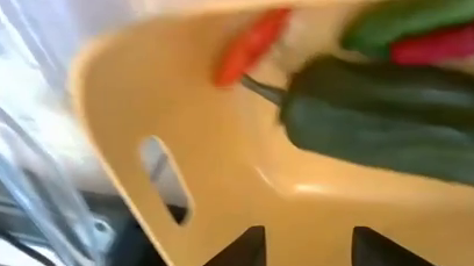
Query: Where is the big green pepper at pixel (445, 124) vertically in the frame compared to the yellow basket at pixel (200, 188), up or down?
Result: up
Query: Hey, can you tell whether the gripper is left or right of the big green pepper at pixel (445, 124) in this picture?
Result: left
Query: State whether the yellow basket at pixel (200, 188) appears to the right or left of the fingertips in the image.
Result: left
